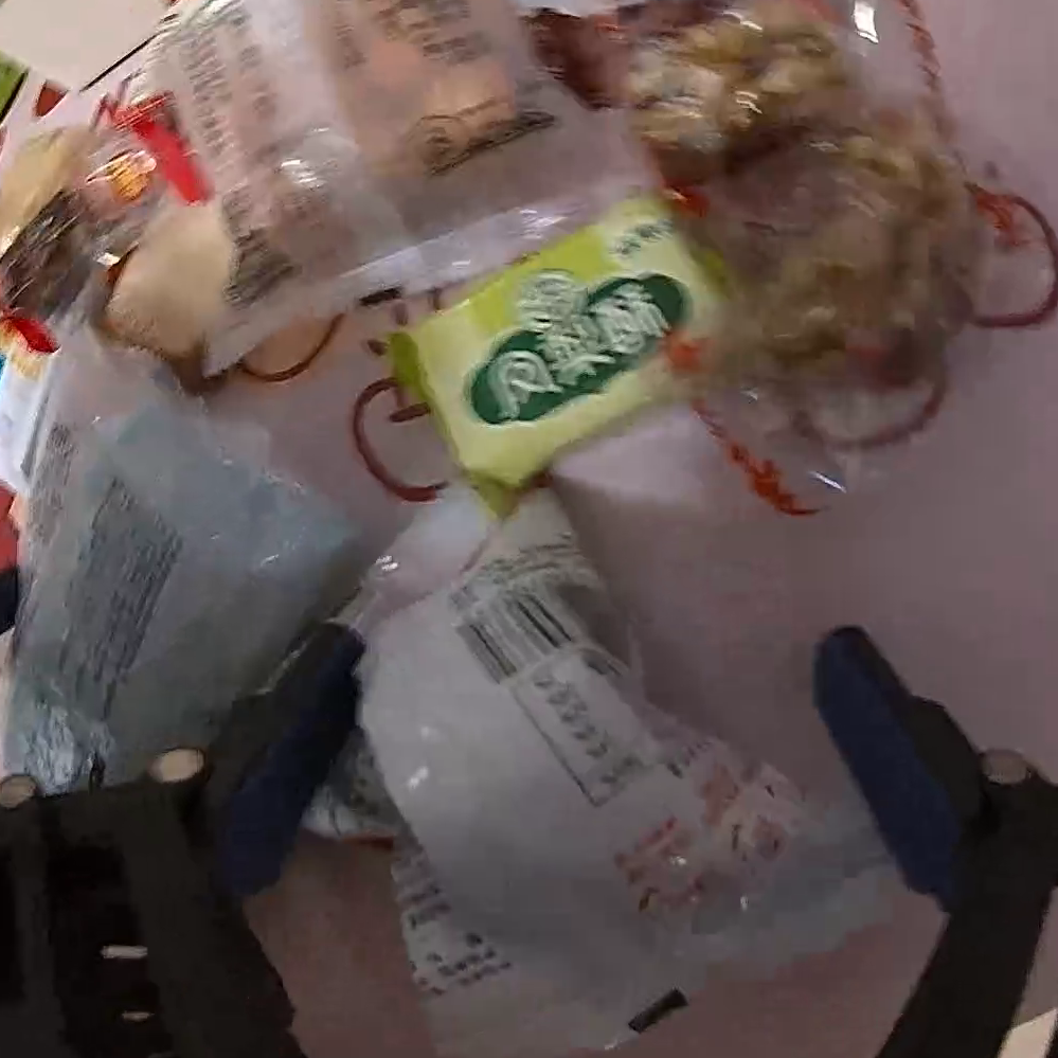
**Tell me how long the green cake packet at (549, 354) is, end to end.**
I'd guess 5.8 cm.

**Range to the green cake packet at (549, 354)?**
The camera is 12.0 cm from the green cake packet at (549, 354).

